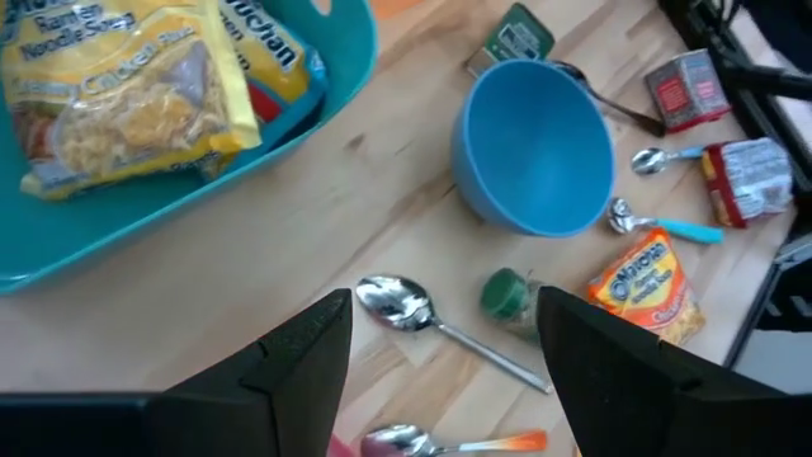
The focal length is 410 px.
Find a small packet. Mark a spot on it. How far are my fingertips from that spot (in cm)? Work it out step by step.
Where the fingertips would meet: pixel (447, 304), depth ≈ 11.0 cm
Small packet: pixel (745, 165), depth ≈ 49.5 cm
Forward = object depth - fingertip depth = 49.5 - 11.0 = 38.5 cm
Right of the fingertips ≈ 40.0 cm
Down from the fingertips ≈ -10.1 cm
Distance = √(forward² + right² + down²) = √(38.5² + 40.0² + (-10.1)²) = 56.4 cm
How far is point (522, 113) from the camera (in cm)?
38.1
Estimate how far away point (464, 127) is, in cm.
30.0
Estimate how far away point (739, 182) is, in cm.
49.0
